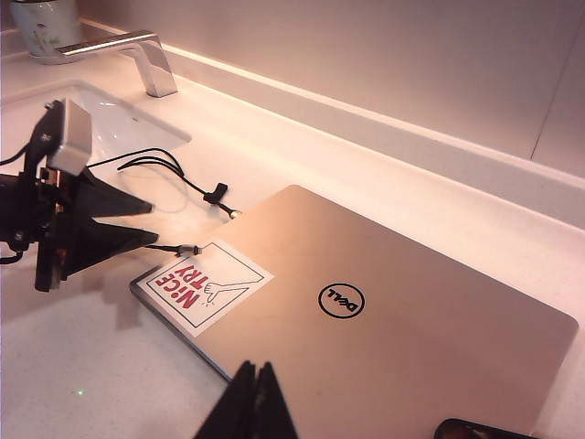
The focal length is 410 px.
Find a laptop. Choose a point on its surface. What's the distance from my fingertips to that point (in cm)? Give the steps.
Where the fingertips would meet: at (258, 380), depth: about 9.6 cm
Laptop: at (387, 338), depth: about 33.1 cm
Ahead = object depth - fingertip depth = 33.1 - 9.6 = 23.5 cm
Right of the fingertips: about 8.0 cm
Down from the fingertips: about 5.9 cm
Total distance = sqrt(ahead^2 + right^2 + down^2) = sqrt(23.5^2 + 8.0^2 + 5.9^2) = 25.5 cm
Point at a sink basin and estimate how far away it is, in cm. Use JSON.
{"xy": [122, 128], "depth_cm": 70.0}
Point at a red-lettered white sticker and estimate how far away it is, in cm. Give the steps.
Pixel: (199, 287)
Edges: (166, 309), (242, 253)
Apparent size = sqrt((242 - 166)^2 + (309 - 253)^2) = 94 px
Actual size: about 8.9 cm
Distance = focal length * actual size / apparent size = 410 * 8.9 / 94 = 38.8 cm
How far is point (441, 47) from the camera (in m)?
0.495
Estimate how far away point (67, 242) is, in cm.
33.4
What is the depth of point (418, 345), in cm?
32.6
